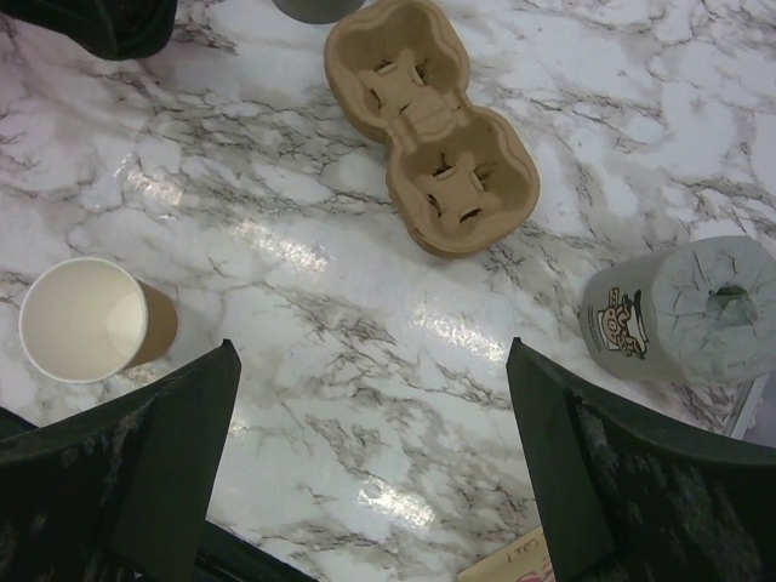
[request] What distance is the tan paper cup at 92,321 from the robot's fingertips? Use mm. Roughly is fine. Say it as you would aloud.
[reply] Three hundred sixty-seven millimetres
